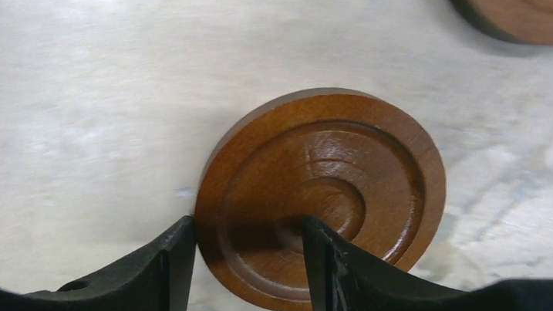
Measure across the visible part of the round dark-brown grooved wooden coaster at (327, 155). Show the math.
True size ≈ 10.6 cm
Edge pixels: (199, 246), (433, 144)
Size in pixels = √((433 - 199)² + (246 - 144)²) = 255 px
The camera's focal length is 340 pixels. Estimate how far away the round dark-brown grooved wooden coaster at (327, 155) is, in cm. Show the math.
Distance = focal length · true size / size in pixels = 340 · 10.6 / 255 = 14.1 cm
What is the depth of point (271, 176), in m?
0.14
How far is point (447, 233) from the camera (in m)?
0.17
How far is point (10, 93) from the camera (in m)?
0.12
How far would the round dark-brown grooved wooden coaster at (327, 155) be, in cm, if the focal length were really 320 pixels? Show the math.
Distance = focal length · true size / size in pixels = 320 · 10.6 / 255 = 13.3 cm
